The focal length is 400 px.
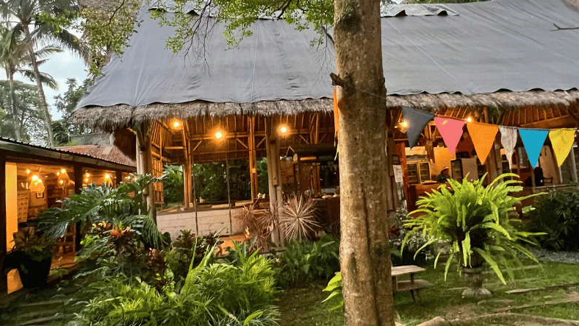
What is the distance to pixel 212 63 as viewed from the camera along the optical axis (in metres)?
7.16

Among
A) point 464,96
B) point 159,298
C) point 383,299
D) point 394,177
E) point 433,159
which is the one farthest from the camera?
point 433,159

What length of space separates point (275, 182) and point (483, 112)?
3.91 m

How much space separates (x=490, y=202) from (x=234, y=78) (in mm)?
4424

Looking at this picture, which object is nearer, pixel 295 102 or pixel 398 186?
pixel 295 102

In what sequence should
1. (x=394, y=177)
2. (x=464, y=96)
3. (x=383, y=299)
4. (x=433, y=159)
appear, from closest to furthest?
(x=383, y=299)
(x=464, y=96)
(x=394, y=177)
(x=433, y=159)

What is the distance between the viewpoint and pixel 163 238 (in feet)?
18.2

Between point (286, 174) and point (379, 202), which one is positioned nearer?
point (379, 202)

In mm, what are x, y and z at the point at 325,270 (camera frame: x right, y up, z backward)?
(518, -1523, -5651)

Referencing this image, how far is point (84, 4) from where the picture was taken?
8.16 meters

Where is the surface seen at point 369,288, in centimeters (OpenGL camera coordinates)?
(52, -81, -257)

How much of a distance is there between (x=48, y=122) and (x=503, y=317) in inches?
974

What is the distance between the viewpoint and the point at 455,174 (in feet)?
40.6

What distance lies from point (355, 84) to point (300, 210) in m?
4.04

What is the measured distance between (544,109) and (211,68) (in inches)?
314

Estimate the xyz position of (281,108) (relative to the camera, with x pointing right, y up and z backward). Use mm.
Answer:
(-129, 841, -6104)

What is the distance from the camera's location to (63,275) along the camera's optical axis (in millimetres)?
6852

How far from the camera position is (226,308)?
3.96m

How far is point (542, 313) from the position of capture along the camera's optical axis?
404 cm

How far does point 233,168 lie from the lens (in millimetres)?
15812

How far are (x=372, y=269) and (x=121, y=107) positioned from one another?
15.3 feet

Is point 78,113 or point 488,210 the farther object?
point 78,113

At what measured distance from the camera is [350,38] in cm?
268
